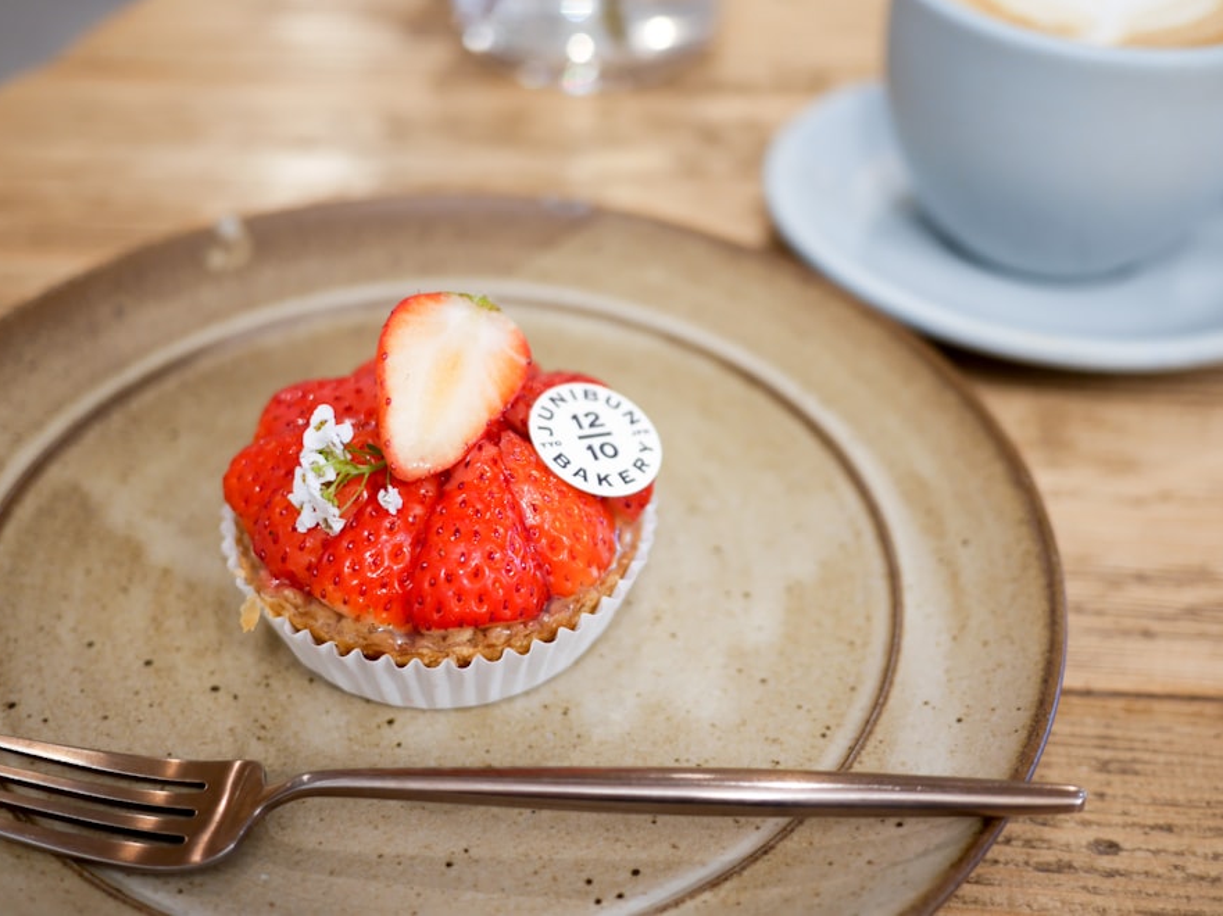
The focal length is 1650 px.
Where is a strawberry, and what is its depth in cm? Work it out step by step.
Pixel: (476, 553)
Opposite edges: (471, 625), (483, 440)
Size in pixels = √((483 − 471)² + (625 − 440)²) = 185 px
Real size ≈ 3.1 cm
Depth = focal length × real size ÷ size in pixels = 1650 × 3.1 ÷ 185 = 27.6 cm
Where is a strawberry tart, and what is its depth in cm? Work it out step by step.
Pixel: (431, 518)
Opposite edges: (268, 401), (593, 639)
Size in pixels = √((593 − 268)² + (639 − 401)²) = 403 px
Real size ≈ 7.0 cm
Depth = focal length × real size ÷ size in pixels = 1650 × 7.0 ÷ 403 = 28.7 cm
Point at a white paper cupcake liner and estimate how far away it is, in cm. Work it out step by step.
Pixel: (450, 676)
Opposite edges: (296, 655), (608, 626)
Size in pixels = √((608 − 296)² + (655 − 626)²) = 313 px
Real size ≈ 5.5 cm
Depth = focal length × real size ÷ size in pixels = 1650 × 5.5 ÷ 313 = 29.0 cm
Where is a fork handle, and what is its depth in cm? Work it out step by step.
Pixel: (693, 790)
Opposite edges: (282, 784), (1082, 795)
Size in pixels = √((1082 − 282)² + (795 − 784)²) = 800 px
Real size ≈ 12.3 cm
Depth = focal length × real size ÷ size in pixels = 1650 × 12.3 ÷ 800 = 25.4 cm
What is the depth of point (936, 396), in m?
0.335
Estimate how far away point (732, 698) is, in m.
0.290
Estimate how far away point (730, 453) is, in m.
0.339
